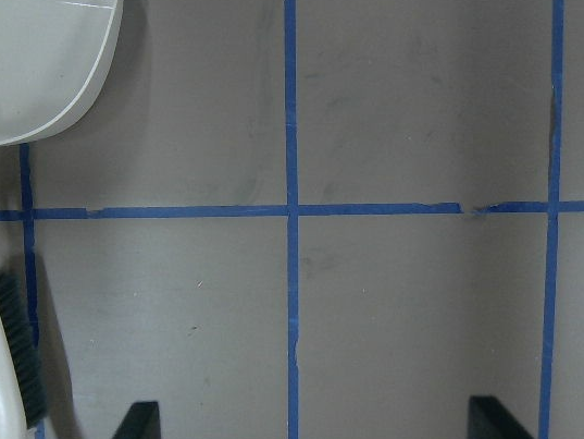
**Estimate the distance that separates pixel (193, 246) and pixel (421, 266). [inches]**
8.3

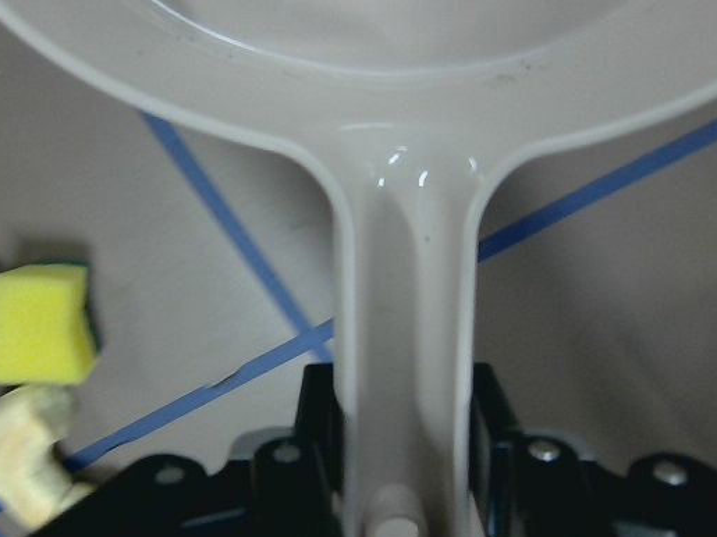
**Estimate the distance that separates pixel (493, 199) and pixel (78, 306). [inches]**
7.6

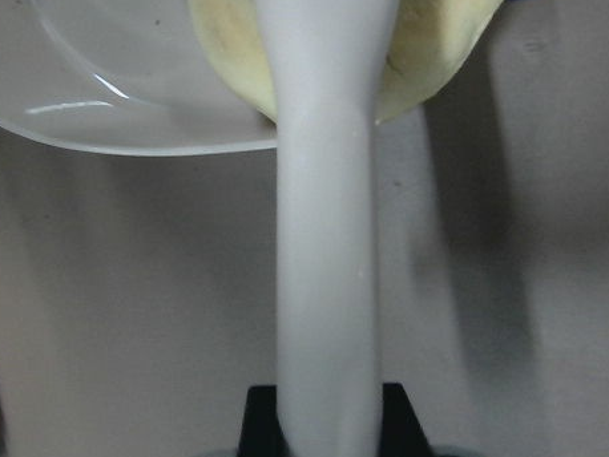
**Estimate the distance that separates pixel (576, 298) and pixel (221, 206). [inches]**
5.3

